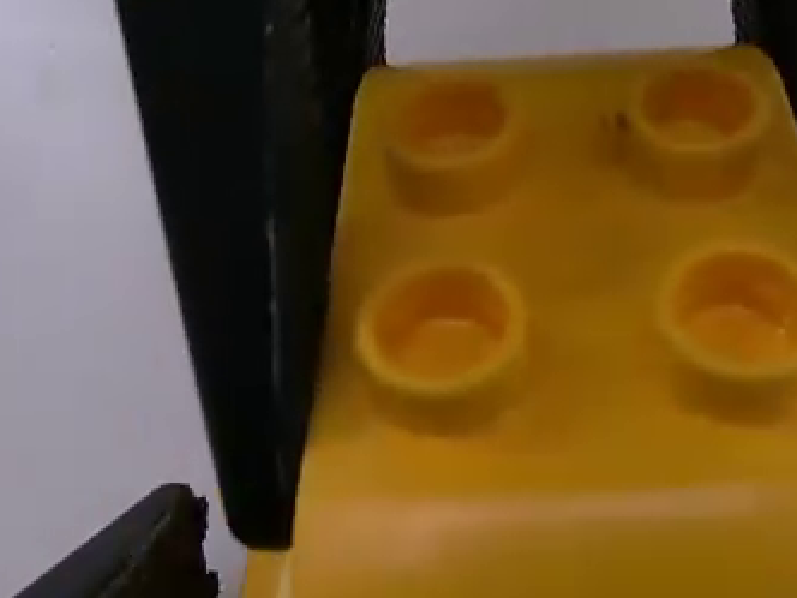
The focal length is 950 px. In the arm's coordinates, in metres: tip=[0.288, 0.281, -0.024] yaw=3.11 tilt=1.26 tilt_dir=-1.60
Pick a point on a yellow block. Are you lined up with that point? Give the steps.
Yellow block: pixel (596, 373)
Going straight down, the gripper lands at: (506, 536)
Offset right in the picture ~ 0.006 m
Offset up in the picture ~ -0.013 m, after correcting for the viewing angle (in raw pixels, the point is above the landing spot)
Picture right, in the arm's axes = (cos(yaw), sin(yaw)) = (cos(3.11), sin(3.11)) = (-1.000, 0.032)
Picture up, in the arm's axes = (-sin(yaw), cos(yaw)) = (-0.032, -1.000)
Move = offset right * picture right + offset up * picture up = 0.006 * (-1.000, 0.032) + (-0.013) * (-0.032, -1.000) = (-0.006, 0.013) m
New position = tip + move = (0.288, 0.281) + (-0.006, 0.013) = (0.282, 0.294) m
Length of the move = sqrt((-0.006)**2 + 0.013**2) = 0.014 m
Lined up (within 0.02 m)? 0.014 < 0.02, so yes
